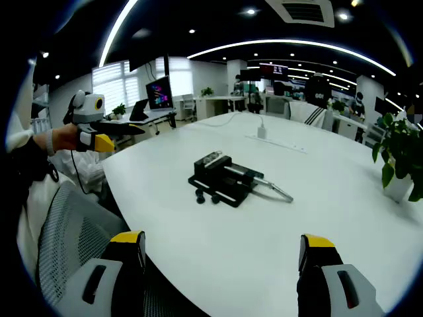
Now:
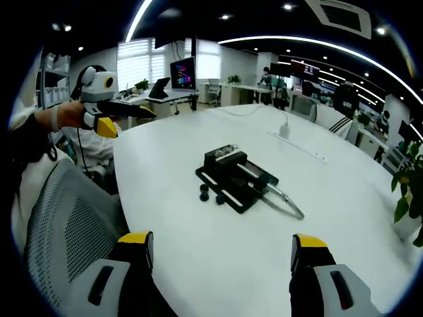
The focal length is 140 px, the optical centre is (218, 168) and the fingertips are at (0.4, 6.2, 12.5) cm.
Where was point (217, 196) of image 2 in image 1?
[212, 197]
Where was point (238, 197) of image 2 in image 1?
[231, 194]
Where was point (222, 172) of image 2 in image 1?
[212, 175]
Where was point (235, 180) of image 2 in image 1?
[225, 180]
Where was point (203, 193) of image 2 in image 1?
[199, 196]
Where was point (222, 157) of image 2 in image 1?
[210, 163]
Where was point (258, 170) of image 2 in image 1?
[243, 168]
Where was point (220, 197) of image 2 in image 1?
[215, 197]
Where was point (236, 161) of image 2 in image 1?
[223, 164]
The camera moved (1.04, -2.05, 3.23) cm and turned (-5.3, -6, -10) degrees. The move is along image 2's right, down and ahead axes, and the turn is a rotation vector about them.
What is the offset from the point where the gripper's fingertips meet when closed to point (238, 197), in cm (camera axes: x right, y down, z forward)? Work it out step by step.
Match in image 1: (231, 194)
Lens distortion: small
With the camera's turn undone = (231, 194) rotated by (5.3, 6, 10) degrees = (242, 184)
Shift in y = 184 - 197 = -13 px
Pixels from centre = 184 - 168 = 16 px
Depth = (focal length * move down - pixels from centre * move ahead) / shift = (140 * (-2.05) - 16 * 3.23) / (-13) = (-287 - 51.68) / (-13) = -338.68 / (-13) = 26.1 cm
Right of the camera = (x - centre x) * depth / focal length = (238 - 218) * 26.1 / 140 = 3.7 cm
Down from the camera = (y - centre y) * depth / focal length = (197 - 168) * 26.1 / 140 = 5.4 cm
From the fingertips = (right, down, depth) - fingertips = (3.7, 5.4, 26.1) - (0.4, 6.2, 12.5) = (3.3, -0.8, 13.6) cm
Would closing now pinch that exact spot? no
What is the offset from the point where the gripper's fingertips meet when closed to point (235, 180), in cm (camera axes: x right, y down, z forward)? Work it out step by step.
Match in image 1: (225, 180)
Lens distortion: small
With the camera's turn undone = (225, 180) rotated by (5.3, 6, 10) degrees = (239, 169)
Shift in y = 169 - 180 = -11 px
Pixels from centre = 169 - 168 = 1 px
Depth = (focal length * move down - pixels from centre * move ahead) / shift = (140 * (-2.05) - 1 * 3.23) / (-11) = (-287 - 3.23) / (-11) = -290.23 / (-11) = 26.4 cm
Right of the camera = (x - centre x) * depth / focal length = (235 - 218) * 26.4 / 140 = 3.2 cm
Down from the camera = (y - centre y) * depth / focal length = (180 - 168) * 26.4 / 140 = 2.3 cm
From the fingertips = (right, down, depth) - fingertips = (3.2, 2.3, 26.4) - (0.4, 6.2, 12.5) = (2.8, -3.9, 13.9) cm
Would closing now pinch that exact spot? no
